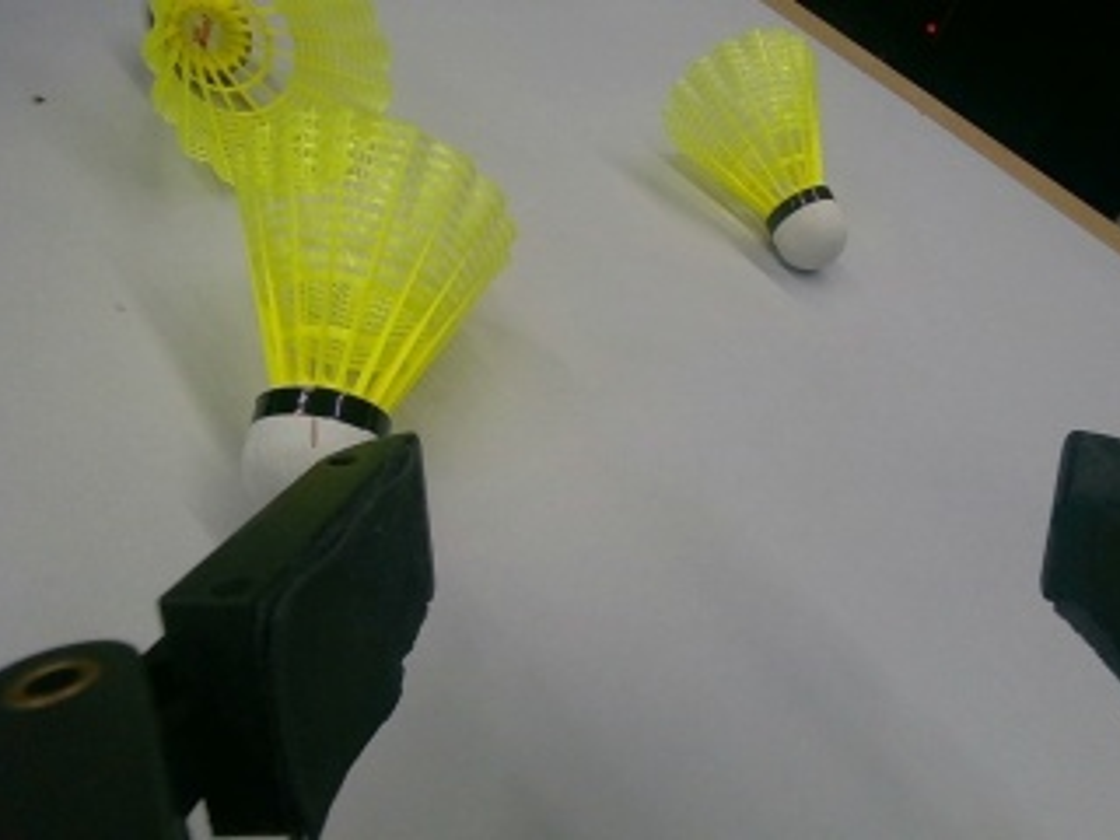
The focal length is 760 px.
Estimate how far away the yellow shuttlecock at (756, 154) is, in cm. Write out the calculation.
Physical size ≈ 4.8 cm
Endpoints: (695, 166), (819, 142)
Size in pixels = √((819 - 695)² + (166 - 142)²) = 126 px
Depth = focal length × physical size / size in pixels = 760 × 4.8 / 126 = 29.0 cm
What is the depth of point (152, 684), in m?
0.061
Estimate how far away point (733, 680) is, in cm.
16.9
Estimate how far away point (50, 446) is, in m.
0.154
